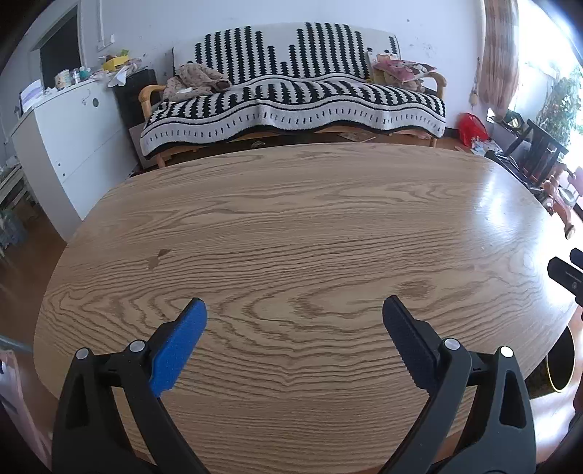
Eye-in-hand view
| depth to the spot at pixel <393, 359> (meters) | 0.167 |
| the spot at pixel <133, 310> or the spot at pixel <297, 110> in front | spot at pixel <133, 310> |
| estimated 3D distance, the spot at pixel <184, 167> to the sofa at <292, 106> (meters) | 0.654 |
